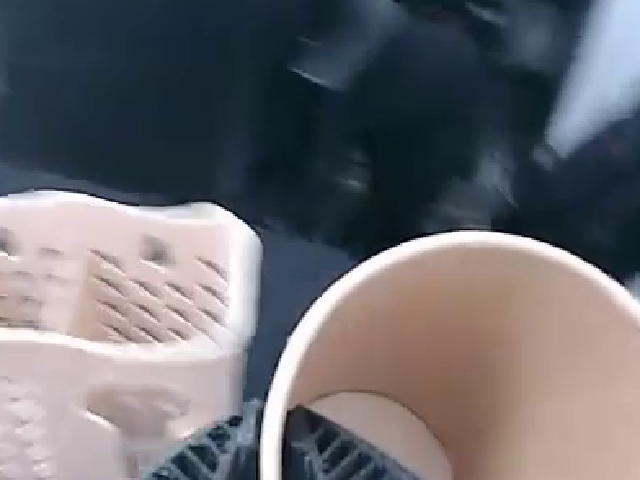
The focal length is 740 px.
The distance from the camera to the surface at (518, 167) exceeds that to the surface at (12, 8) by 0.224 meters.
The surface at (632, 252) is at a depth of 0.837 meters.
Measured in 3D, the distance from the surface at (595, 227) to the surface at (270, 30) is 0.434 meters.
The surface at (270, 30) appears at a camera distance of 0.687 meters.
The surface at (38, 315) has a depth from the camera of 0.355 meters.
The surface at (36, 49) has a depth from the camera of 0.696 meters.
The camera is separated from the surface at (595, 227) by 0.855 meters.
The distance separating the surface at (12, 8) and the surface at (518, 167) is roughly 0.569 meters.
